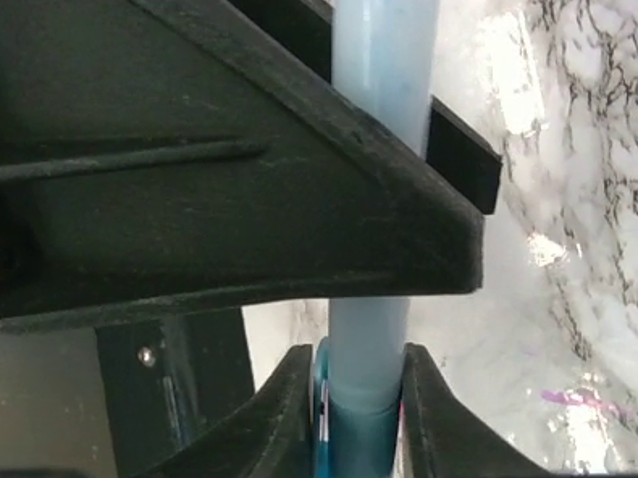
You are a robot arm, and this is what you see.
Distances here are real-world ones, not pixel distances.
How far from pixel (591, 10) is pixel (637, 373)? Answer: They're about 13.6 cm apart.
Tell which is farther away: pixel (637, 373) or pixel (352, 136). Answer: I'd go with pixel (637, 373).
Is pixel (309, 231) or is pixel (591, 10) the farther one from the camera? Answer: Farther: pixel (591, 10)
Let me know the depth of pixel (388, 4). Answer: Roughly 8.4 cm from the viewpoint.
Pixel (270, 451) is it farther from camera than pixel (604, 75)? Answer yes or no. Answer: No
How far do you reckon pixel (352, 136) is from pixel (604, 75)? Answer: Just about 18.0 cm.
Tell me how far it is between pixel (388, 4) and pixel (270, 451). Answer: Looks like 6.2 cm.
